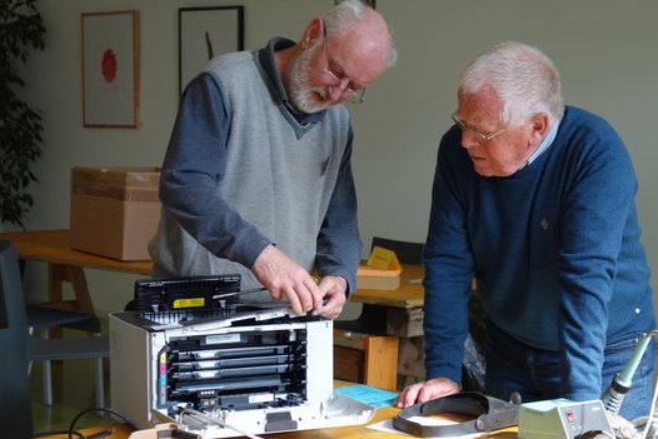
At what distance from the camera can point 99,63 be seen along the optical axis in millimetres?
7093

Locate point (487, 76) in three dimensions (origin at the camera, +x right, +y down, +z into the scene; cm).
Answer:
(28, -25, 176)

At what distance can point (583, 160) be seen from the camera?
1816 millimetres

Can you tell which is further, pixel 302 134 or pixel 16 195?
pixel 16 195

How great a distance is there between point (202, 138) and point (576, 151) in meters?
0.73

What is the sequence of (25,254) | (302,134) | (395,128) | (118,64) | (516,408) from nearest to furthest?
(516,408) → (302,134) → (25,254) → (395,128) → (118,64)

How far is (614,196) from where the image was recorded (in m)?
1.78

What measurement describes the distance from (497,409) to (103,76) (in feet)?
19.0

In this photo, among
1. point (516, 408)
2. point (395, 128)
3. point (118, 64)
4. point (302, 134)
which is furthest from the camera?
point (118, 64)

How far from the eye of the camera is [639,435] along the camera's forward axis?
1.62 m

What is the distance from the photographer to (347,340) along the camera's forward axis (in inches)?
142

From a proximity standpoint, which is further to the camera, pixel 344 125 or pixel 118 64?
pixel 118 64

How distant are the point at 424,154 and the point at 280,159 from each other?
3.48 meters

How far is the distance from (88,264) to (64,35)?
3506 mm

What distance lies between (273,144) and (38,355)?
7.28 feet

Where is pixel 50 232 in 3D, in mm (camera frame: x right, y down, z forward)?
(-1490, 67, 5343)

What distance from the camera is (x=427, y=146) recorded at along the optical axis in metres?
5.50

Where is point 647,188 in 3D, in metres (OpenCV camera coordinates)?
(1.53, -0.15, 4.74)

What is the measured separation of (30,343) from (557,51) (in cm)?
288

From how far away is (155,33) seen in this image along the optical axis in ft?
22.1

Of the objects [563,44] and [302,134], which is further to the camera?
[563,44]

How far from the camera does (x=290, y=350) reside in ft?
5.71

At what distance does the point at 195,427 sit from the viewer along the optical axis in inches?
62.7
